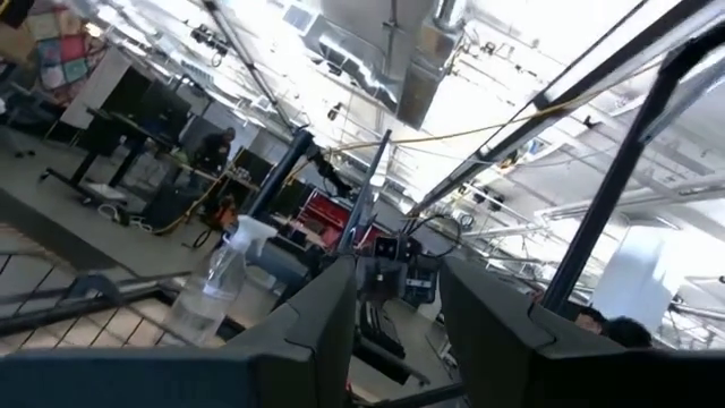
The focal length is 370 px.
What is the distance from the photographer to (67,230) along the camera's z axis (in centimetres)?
307.7

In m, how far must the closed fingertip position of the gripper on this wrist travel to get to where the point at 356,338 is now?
1.15

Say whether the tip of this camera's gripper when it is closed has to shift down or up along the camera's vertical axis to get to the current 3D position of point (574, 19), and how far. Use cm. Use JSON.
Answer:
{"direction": "up", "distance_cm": 115.5}

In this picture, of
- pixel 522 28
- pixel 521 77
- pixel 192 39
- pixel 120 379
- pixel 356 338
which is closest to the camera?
pixel 120 379

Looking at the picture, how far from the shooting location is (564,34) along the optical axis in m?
2.32

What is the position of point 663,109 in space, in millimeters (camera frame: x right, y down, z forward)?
(644, -213, 785)

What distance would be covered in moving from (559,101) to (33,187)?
443.7 centimetres

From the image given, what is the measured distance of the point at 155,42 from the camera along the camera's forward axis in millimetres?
4589

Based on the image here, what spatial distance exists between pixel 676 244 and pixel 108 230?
566.7cm

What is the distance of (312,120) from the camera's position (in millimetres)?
4905

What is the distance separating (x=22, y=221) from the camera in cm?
278.0

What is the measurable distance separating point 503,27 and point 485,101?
2.616 feet

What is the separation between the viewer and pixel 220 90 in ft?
15.59

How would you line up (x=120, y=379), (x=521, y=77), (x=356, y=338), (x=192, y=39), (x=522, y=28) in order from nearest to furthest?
(x=120, y=379)
(x=356, y=338)
(x=522, y=28)
(x=521, y=77)
(x=192, y=39)

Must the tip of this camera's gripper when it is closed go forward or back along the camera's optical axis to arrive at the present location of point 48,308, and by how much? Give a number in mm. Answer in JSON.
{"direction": "forward", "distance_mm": 401}

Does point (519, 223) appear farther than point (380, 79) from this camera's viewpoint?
Yes

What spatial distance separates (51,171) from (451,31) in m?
4.29

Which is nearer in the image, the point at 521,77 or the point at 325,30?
the point at 521,77

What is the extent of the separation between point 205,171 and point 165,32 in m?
1.76

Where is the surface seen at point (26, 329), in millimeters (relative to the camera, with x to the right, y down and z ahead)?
(-441, 158, 473)

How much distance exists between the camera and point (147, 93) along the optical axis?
409.4cm

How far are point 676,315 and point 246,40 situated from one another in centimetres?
616.6

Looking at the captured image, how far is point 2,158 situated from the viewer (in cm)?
366.3

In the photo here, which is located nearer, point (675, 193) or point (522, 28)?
point (522, 28)

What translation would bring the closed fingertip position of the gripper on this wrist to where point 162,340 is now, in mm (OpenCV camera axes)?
(-336, 193, 474)

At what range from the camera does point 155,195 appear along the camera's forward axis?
4389mm

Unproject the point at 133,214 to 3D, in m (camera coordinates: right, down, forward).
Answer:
(-2.653, 0.078, 4.156)
